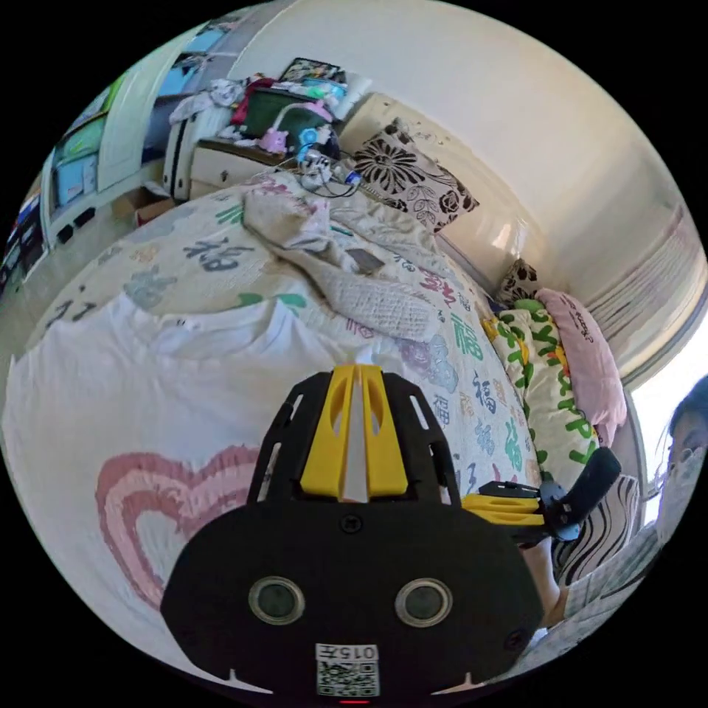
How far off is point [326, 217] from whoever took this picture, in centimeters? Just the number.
44.2
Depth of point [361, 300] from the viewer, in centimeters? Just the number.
34.6
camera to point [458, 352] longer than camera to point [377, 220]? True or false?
false
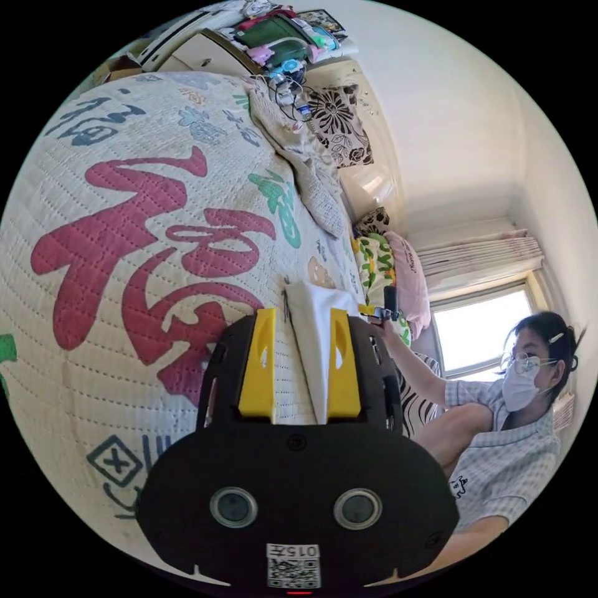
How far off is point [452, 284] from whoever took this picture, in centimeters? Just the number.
137.9
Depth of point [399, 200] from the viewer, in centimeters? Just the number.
146.7
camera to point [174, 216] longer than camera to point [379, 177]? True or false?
false
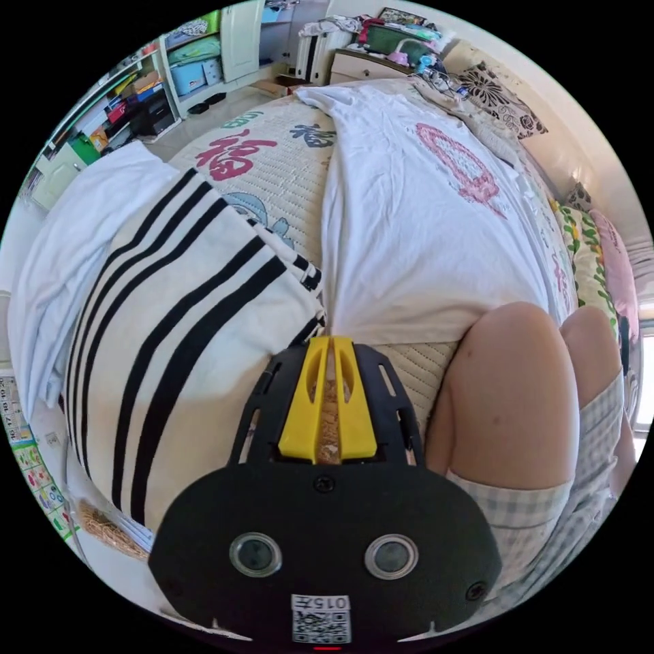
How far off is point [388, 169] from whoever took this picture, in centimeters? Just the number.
20.1
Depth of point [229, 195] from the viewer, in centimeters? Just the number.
18.1
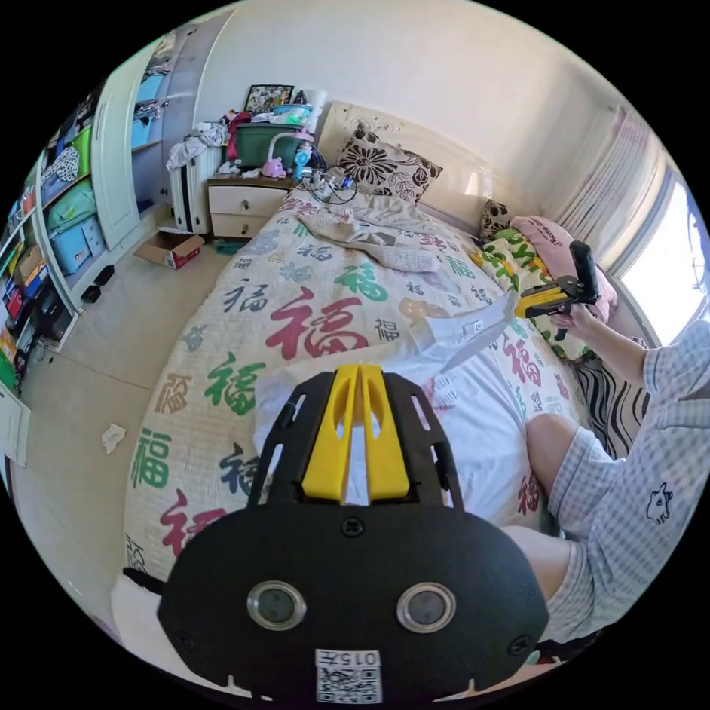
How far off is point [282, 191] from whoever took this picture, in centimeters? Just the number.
94.0
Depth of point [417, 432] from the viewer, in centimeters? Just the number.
7.8
